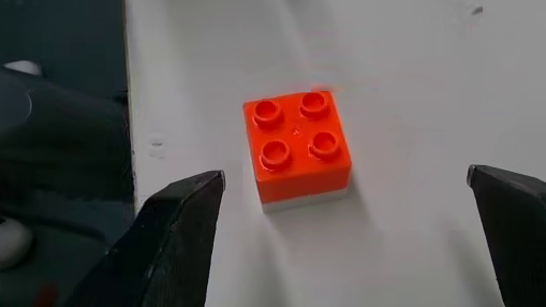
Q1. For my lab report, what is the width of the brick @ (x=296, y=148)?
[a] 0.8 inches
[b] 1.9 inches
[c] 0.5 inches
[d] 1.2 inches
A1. d

